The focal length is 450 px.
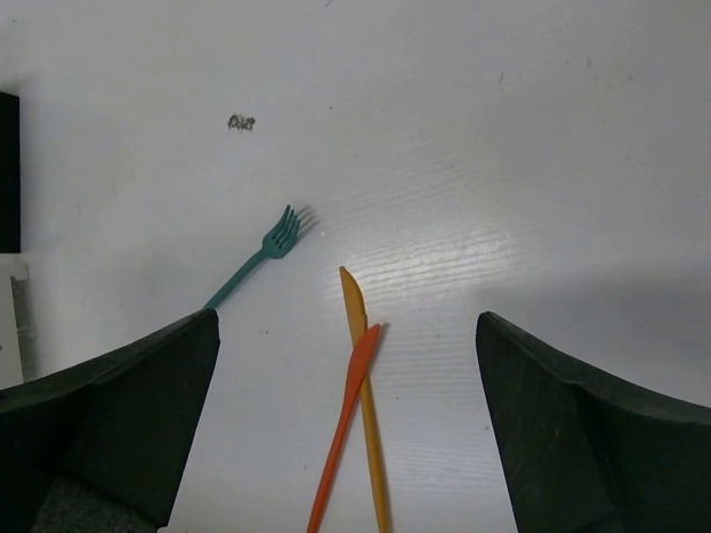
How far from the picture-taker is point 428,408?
0.289 meters

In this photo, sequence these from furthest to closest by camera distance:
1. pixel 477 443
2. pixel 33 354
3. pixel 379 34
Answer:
pixel 33 354 > pixel 379 34 > pixel 477 443

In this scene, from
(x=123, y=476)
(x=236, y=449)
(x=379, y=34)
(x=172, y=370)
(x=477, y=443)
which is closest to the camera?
(x=123, y=476)

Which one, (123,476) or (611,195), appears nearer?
(123,476)

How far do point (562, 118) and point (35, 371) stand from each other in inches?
23.76

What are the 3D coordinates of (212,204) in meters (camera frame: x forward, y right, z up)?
(0.379, -0.120, 0.052)

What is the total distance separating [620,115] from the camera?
0.232 m

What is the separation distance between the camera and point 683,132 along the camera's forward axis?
0.219 meters

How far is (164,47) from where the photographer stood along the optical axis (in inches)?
15.97

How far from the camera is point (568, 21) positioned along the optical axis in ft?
0.798

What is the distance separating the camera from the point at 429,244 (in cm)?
28.6

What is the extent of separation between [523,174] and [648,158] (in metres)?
0.062

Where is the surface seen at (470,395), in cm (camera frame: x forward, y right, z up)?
(27.5, 7.1, -8.0)

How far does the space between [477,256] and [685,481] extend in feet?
0.729

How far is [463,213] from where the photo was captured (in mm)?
275

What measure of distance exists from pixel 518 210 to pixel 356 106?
0.133 m

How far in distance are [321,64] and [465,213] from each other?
0.155m

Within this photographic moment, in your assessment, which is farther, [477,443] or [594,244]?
[477,443]

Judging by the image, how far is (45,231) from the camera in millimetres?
512

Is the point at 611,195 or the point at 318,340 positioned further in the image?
the point at 318,340

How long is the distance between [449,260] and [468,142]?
7.4cm

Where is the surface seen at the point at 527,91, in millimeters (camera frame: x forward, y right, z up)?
(255, 99, 101)

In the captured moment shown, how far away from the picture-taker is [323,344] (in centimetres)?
32.8
